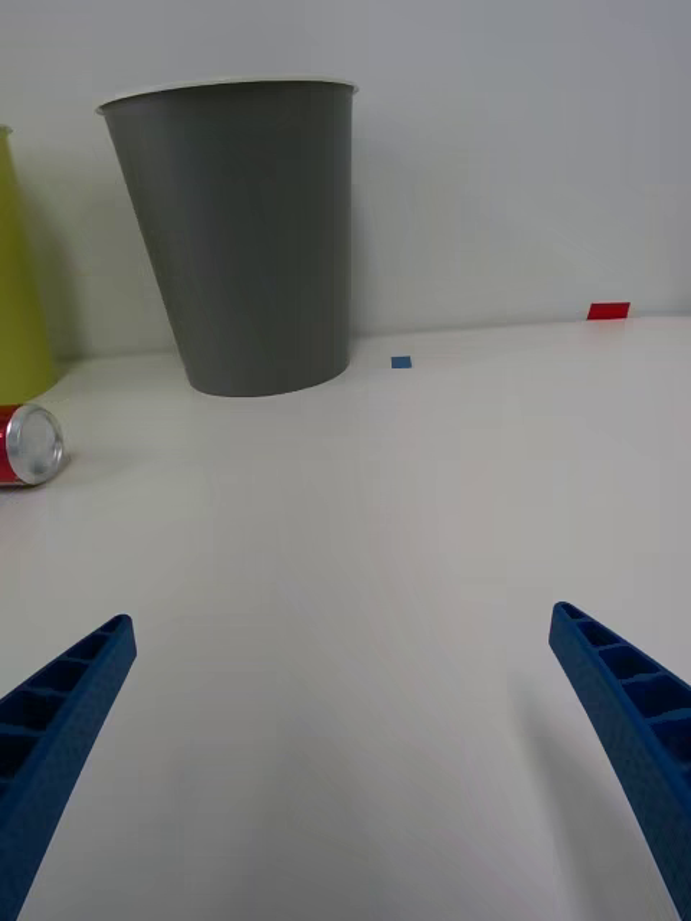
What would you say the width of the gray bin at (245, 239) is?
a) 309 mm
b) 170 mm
b
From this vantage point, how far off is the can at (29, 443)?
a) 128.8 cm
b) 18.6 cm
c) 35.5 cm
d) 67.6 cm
c
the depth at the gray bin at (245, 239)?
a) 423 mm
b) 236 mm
a
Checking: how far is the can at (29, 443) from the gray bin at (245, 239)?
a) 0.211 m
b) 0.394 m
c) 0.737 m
a
